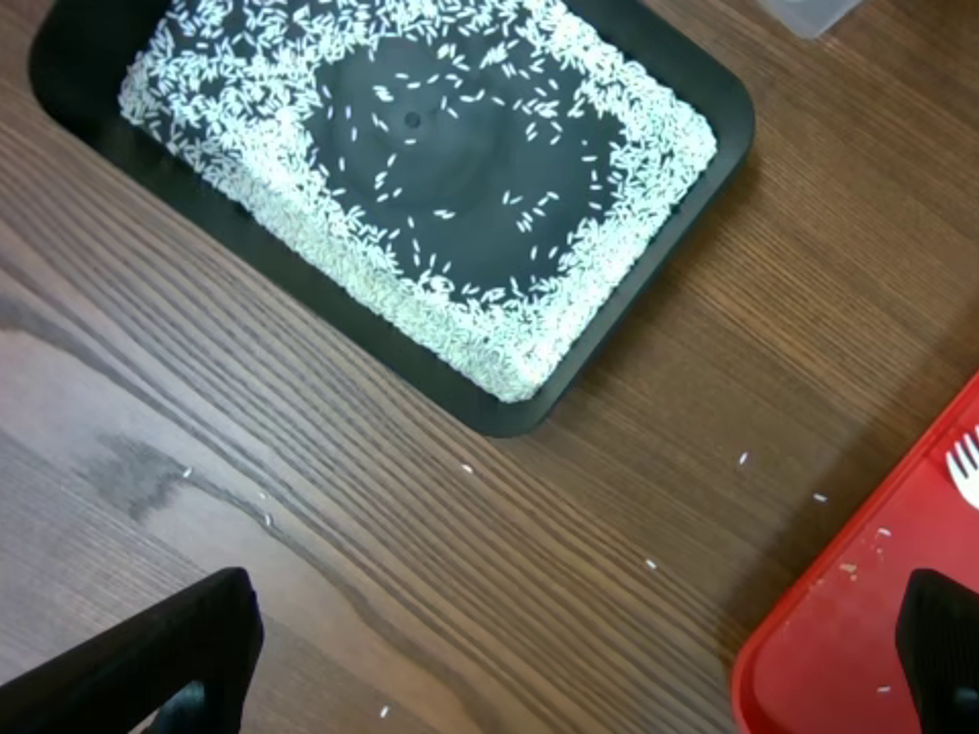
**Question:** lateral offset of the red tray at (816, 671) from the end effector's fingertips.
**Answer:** Roughly 122 mm to the right for the red tray at (816, 671).

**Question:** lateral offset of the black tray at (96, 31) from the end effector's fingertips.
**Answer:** Approximately 219 mm to the left.

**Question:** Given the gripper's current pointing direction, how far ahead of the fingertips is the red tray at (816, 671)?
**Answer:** Close to 170 mm.

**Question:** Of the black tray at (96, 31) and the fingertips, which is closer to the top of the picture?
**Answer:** The black tray at (96, 31) is closer to the top edge than the fingertips.

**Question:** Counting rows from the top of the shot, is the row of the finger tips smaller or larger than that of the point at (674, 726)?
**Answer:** The row number is smaller for the finger tips.

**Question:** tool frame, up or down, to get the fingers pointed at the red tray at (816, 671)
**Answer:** In the gripper's frame, the vertical direction toward the red tray at (816, 671) is down.

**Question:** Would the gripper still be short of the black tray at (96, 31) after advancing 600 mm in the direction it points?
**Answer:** no

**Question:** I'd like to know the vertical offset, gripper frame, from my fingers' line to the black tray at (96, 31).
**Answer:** You need 79 mm up.

